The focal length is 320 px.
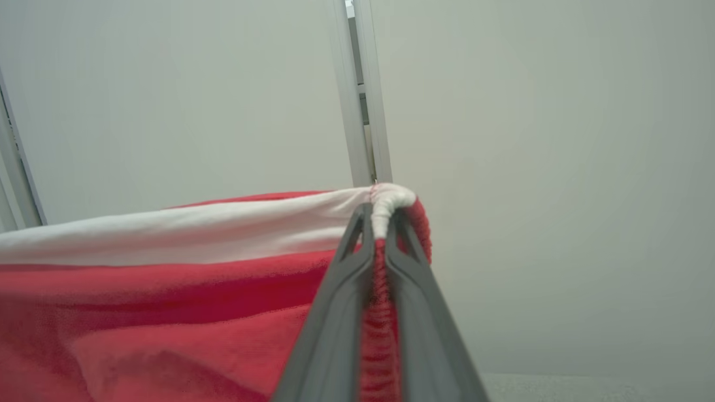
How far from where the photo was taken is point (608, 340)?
1.880ft

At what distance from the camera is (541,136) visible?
0.538m

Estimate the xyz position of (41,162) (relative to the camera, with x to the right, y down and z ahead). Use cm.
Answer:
(-89.1, -10.8, 90.3)

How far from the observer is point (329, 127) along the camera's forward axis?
648 mm

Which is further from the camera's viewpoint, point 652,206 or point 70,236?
point 652,206

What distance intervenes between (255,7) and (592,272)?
32.12 inches

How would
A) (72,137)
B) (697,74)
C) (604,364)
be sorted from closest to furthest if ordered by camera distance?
(697,74) < (604,364) < (72,137)

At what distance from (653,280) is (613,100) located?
319mm

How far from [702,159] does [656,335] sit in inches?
12.44

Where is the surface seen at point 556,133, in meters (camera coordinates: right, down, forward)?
(0.339, -0.115, 0.530)

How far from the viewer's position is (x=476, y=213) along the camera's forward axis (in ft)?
1.961

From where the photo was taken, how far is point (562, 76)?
509 mm

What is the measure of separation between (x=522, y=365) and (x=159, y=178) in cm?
90.9

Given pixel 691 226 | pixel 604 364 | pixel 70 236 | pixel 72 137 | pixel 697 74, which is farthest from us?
pixel 72 137

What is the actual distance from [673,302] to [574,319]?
0.531 ft

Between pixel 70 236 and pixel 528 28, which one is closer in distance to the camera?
pixel 70 236

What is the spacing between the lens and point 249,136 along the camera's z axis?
0.704 metres

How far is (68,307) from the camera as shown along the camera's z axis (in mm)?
157

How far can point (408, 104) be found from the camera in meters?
0.594

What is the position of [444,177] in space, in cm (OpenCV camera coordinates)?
(16.5, -4.4, 60.2)

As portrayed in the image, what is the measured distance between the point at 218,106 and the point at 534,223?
26.99 inches

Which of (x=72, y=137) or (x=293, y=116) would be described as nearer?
(x=293, y=116)

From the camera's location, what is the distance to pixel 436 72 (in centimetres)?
56.6
